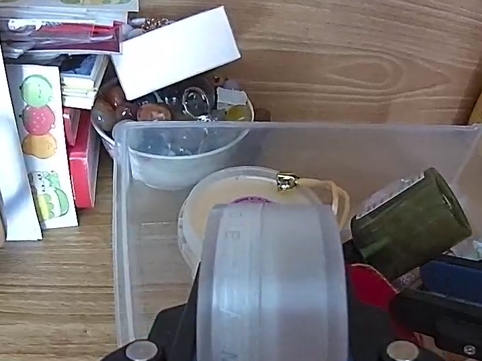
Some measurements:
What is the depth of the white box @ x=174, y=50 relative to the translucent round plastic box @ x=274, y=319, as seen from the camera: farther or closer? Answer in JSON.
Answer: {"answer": "farther"}
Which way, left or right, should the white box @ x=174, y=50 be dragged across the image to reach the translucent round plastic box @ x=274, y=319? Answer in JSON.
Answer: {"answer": "right"}
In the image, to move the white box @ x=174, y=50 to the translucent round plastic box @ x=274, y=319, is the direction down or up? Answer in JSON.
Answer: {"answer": "down"}
